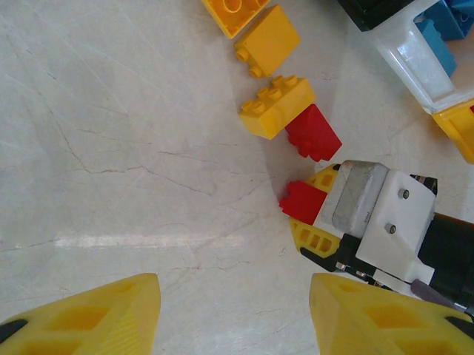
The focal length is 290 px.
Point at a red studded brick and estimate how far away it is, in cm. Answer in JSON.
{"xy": [312, 133], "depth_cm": 22.6}
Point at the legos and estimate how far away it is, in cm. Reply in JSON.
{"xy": [278, 107], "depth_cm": 20.4}
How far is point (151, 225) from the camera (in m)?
0.22
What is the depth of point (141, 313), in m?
0.07
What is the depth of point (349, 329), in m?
0.06
